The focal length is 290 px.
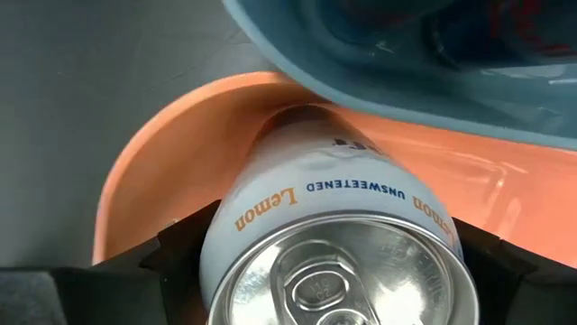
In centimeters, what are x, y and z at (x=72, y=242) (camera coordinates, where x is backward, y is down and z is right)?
(-20.8, 5.6, -15.8)

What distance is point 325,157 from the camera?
0.231ft

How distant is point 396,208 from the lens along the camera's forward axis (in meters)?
0.061

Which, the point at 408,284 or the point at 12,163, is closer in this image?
the point at 408,284

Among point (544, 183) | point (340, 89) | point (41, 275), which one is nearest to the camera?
point (41, 275)

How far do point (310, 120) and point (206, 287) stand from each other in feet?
0.217

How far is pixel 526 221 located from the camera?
0.181m

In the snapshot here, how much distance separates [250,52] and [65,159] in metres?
0.143

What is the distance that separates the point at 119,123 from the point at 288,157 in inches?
6.24

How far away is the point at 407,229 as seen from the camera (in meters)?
0.061

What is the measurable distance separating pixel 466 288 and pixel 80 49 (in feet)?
0.730

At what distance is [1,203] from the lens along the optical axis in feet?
0.666

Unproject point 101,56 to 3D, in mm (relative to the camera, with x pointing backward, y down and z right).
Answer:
(-176, -66, -116)

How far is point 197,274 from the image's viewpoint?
75 millimetres

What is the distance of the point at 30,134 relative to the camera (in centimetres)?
19.0

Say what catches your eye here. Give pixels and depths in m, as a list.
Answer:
- silver-white soda can (334, 208): 0.059 m

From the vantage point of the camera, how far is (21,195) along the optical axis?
20.1 centimetres
